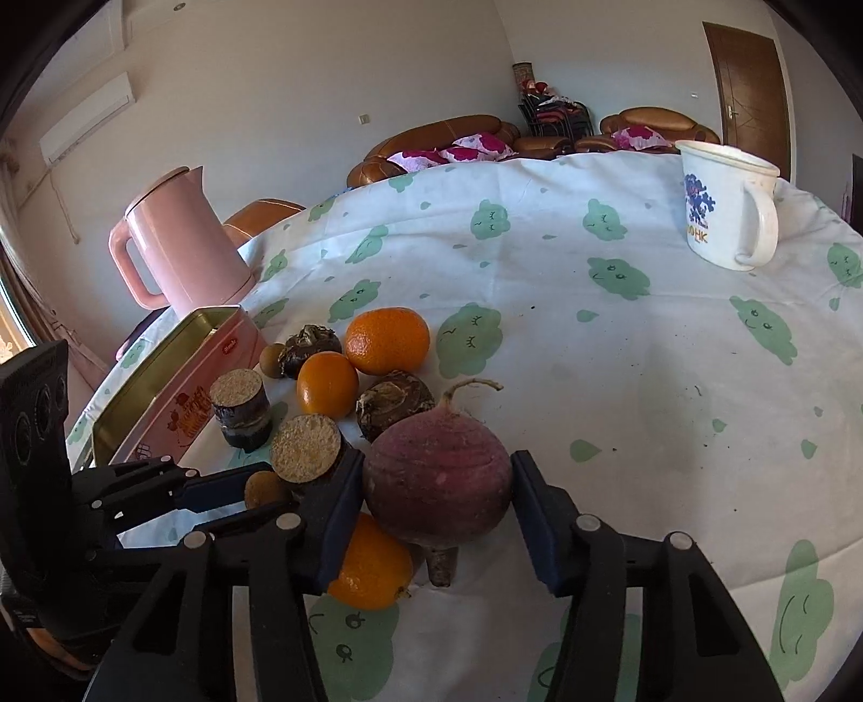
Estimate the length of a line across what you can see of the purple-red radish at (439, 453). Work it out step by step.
True span ≈ 4.5 cm
Endpoints: (406, 417), (500, 521)
Span in pixels = √((500 − 406)² + (521 − 417)²) = 140 px
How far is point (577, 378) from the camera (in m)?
0.155
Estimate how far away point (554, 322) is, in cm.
18.9
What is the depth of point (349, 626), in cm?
9.8
